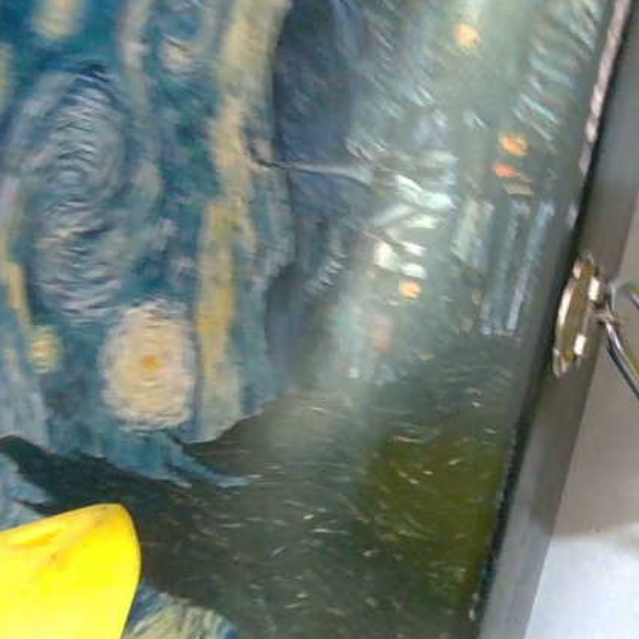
> Where does the painted tin box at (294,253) sit, left or right, with respect to the gripper?
Left, as far as I can tell.
> In gripper-forward terms, how far away is the painted tin box from the tips?
About 4.9 centimetres, forward only.
> State the up/down offset of the painted tin box from the gripper's pointing line in the tool frame.
Estimate: 2.9 centimetres up.
